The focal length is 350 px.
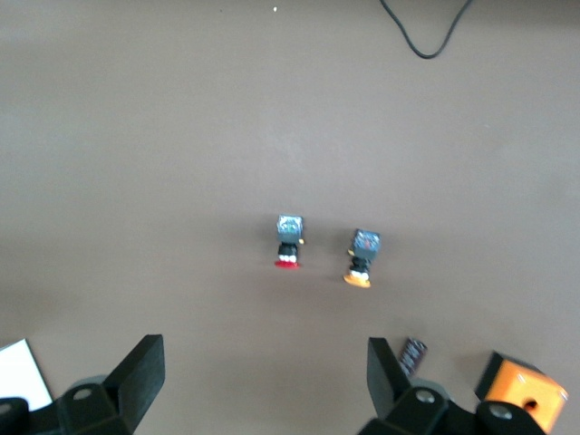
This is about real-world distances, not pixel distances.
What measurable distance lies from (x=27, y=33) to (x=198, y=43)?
0.26m

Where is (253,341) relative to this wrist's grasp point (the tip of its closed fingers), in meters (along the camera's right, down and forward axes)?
(-0.051, 0.135, 0.393)

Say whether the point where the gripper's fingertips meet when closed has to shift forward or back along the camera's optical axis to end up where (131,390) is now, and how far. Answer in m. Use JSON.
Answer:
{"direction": "back", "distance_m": 0.044}

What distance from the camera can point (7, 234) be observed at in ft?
1.85

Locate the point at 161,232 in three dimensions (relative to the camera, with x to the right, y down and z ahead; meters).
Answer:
(-0.204, 0.021, 0.547)

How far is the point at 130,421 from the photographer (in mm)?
118

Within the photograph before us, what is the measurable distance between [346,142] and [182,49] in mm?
280

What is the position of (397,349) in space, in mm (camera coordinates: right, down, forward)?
(164, 203, 544)

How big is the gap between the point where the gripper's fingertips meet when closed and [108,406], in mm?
75

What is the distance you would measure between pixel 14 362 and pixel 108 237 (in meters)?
0.24

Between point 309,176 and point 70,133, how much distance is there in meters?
0.38

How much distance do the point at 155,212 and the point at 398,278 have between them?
0.39m

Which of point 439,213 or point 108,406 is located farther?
point 439,213

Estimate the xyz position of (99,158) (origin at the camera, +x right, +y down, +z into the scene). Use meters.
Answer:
(-0.300, -0.094, 0.541)

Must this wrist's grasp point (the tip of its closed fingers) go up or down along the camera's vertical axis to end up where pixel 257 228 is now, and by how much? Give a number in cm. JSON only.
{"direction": "up", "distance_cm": 4.5}

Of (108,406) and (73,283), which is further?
(73,283)

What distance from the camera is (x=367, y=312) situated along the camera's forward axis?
54.1cm

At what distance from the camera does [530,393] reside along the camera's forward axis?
0.48 m

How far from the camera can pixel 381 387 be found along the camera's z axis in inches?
4.96

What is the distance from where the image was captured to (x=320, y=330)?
549 mm

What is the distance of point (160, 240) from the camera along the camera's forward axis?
549 millimetres

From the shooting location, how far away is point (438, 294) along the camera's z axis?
0.53m

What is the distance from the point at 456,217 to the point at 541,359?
25.9 cm

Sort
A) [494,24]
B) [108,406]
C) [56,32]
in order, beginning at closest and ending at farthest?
[108,406]
[494,24]
[56,32]

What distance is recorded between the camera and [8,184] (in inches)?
21.80

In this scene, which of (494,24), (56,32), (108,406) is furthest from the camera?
(56,32)

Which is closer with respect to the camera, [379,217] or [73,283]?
[379,217]
